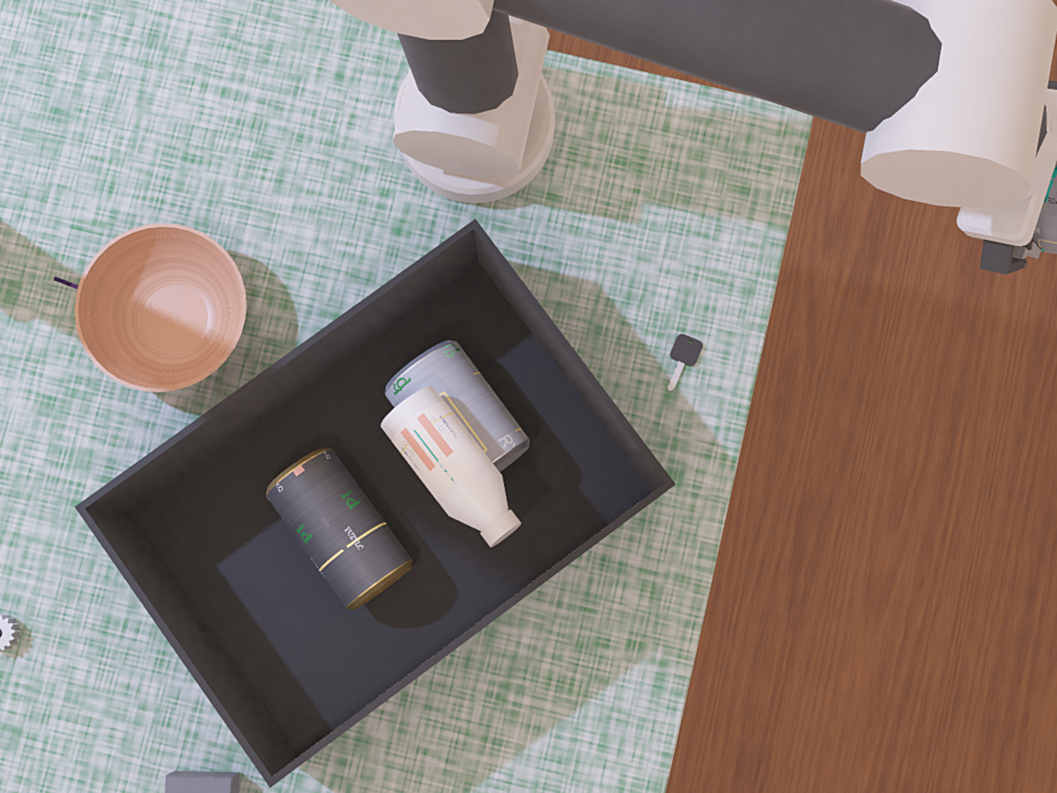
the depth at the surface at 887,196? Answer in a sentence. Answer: I'd estimate 217.8 cm.
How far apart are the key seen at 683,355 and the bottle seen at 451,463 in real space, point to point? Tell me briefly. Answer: ~25.1 cm
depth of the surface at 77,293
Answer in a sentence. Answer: I'd say 114.9 cm.
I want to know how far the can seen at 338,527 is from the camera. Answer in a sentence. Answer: It's 110.6 cm away.
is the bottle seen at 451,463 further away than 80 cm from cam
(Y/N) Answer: Y
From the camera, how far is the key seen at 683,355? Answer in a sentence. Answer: I'd say 119.0 cm.
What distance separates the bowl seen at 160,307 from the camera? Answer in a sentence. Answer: It's 119.6 cm away.
